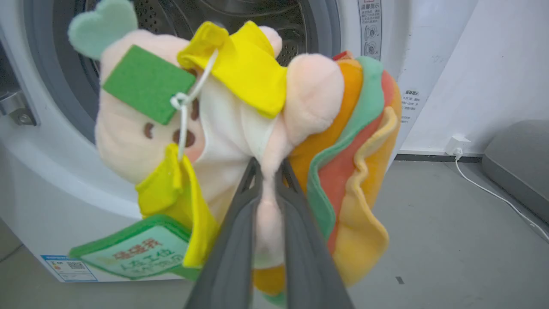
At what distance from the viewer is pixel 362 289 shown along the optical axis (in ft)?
1.74

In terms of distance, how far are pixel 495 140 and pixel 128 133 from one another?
1586 millimetres

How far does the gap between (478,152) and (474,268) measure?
0.87 meters

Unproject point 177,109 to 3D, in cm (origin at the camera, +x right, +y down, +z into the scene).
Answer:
(-3.8, -1.6, 8.3)

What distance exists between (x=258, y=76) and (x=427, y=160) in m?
1.31

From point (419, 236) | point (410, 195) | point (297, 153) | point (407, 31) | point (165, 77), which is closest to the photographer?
point (165, 77)

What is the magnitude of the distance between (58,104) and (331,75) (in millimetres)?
314

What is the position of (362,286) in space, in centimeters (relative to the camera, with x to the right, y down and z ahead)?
(23.2, 35.7, 53.4)

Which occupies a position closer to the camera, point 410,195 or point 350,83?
point 350,83

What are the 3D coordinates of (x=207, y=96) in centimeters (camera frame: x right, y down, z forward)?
(-2.8, -2.3, 8.9)

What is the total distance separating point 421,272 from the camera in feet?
1.94

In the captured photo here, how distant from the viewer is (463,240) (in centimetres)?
70.7

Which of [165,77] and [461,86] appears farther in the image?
[461,86]

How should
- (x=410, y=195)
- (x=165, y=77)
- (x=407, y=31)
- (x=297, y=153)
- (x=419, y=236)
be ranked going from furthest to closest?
(x=410, y=195), (x=419, y=236), (x=407, y=31), (x=297, y=153), (x=165, y=77)

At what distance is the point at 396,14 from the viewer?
227mm

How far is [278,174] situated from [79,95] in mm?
293

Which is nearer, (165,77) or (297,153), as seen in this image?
(165,77)

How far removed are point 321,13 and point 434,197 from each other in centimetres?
98.5

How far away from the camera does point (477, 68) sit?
33.81 inches

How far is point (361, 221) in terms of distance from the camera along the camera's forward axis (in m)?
0.09

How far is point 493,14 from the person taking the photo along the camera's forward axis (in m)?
0.73

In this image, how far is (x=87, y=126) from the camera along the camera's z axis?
256mm

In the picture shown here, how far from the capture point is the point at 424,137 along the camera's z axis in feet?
3.37
